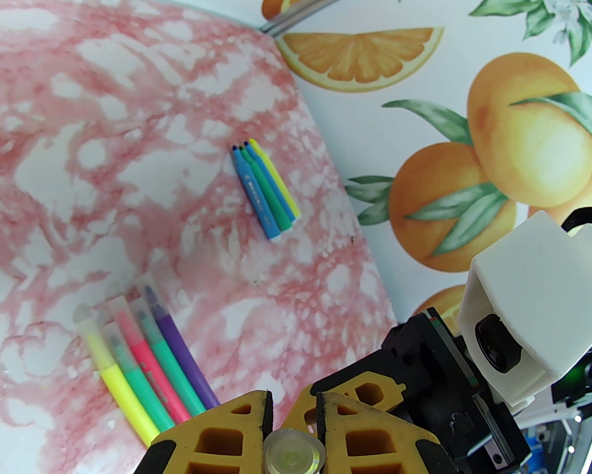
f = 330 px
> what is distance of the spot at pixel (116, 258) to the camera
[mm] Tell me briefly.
Looks like 223 millimetres.
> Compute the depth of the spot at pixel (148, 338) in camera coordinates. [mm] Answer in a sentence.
The camera is 216 millimetres from the spot at pixel (148, 338).
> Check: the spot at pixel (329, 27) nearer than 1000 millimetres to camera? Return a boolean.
true
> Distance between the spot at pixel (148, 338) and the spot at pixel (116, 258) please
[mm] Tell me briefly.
64 millimetres
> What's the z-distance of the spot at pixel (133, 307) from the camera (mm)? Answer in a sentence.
The depth is 216 millimetres.
